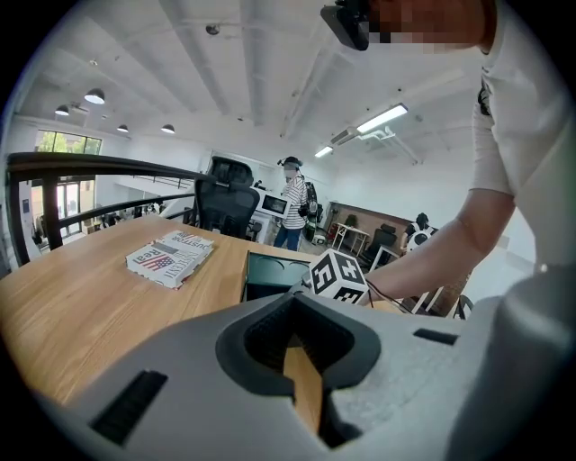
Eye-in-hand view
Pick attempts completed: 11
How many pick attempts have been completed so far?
11 pick attempts
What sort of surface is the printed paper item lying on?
A light brown wooden tabletop
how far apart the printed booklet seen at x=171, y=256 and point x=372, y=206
approx. 170.4 inches
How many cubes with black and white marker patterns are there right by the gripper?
There is one cube with black and white marker patterns by the gripper.
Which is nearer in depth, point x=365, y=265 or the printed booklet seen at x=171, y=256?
the printed booklet seen at x=171, y=256
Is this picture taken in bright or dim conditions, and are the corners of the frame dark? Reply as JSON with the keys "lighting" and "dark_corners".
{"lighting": "bright", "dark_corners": true}
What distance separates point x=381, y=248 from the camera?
approx. 90.3 inches
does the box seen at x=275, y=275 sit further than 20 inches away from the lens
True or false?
false
